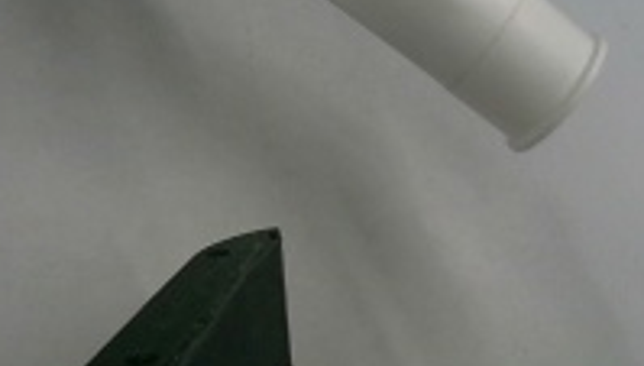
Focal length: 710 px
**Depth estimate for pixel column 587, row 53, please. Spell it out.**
twelve centimetres

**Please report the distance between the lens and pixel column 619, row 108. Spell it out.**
twenty-three centimetres

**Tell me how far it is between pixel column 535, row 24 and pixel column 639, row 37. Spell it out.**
seventeen centimetres

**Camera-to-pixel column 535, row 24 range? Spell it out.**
twelve centimetres

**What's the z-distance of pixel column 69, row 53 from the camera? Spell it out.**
fifteen centimetres

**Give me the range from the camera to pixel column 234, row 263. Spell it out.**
eight centimetres

